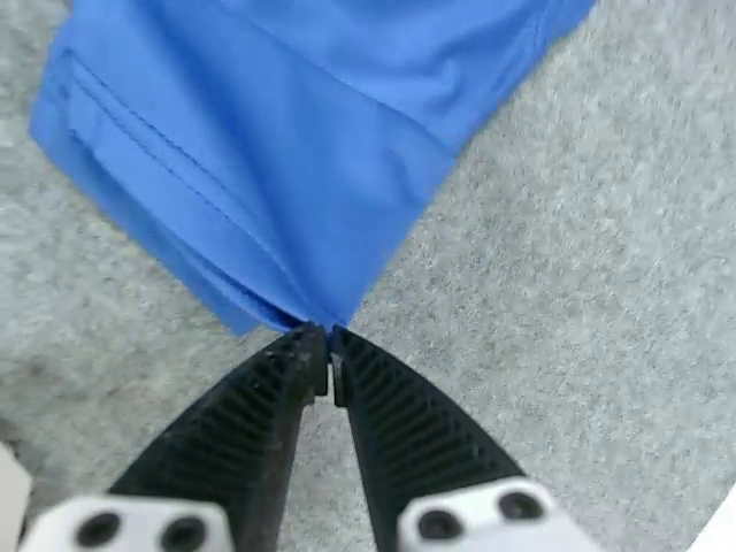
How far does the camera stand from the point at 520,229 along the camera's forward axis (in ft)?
0.802

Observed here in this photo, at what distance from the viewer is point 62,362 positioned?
0.585 feet

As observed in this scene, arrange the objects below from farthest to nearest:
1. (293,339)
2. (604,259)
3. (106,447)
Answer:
1. (604,259)
2. (106,447)
3. (293,339)

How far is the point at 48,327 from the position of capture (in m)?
0.174

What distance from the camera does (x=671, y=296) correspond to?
30.5cm

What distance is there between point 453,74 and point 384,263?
0.258 ft

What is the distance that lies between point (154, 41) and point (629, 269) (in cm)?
25.3

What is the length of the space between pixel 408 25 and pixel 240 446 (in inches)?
6.22

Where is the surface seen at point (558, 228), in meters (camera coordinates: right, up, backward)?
(0.095, 0.020, -0.254)

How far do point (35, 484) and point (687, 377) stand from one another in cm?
35.3

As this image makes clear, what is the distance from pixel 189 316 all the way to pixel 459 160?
126mm

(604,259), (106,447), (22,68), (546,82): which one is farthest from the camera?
(604,259)

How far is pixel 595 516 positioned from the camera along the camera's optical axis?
1.091 feet

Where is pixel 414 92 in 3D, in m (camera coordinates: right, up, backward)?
(0.019, 0.065, -0.192)

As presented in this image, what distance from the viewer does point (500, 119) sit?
0.225 metres

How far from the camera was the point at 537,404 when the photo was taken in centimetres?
28.1

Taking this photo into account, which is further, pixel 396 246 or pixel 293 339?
pixel 396 246

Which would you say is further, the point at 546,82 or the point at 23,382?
the point at 546,82

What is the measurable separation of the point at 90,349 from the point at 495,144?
0.585 ft

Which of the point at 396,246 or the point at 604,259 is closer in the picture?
the point at 396,246

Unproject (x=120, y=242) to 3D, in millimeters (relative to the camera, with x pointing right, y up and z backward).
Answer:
(-82, 9, -177)

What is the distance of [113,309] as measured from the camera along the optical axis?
7.13 inches

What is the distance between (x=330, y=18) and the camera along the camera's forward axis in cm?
17.7
